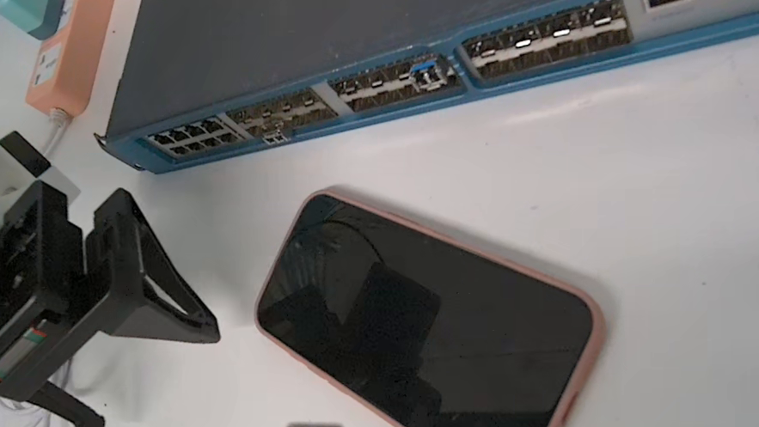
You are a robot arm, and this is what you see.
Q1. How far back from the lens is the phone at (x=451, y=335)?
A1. Estimated at 23 centimetres.

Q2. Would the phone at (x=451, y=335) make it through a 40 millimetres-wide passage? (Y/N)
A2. N

